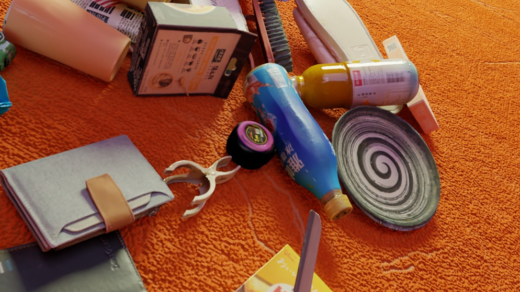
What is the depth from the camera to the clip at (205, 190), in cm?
51.6
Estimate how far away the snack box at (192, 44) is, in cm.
58.2
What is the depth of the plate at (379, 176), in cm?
64.2
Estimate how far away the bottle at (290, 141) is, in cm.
59.8
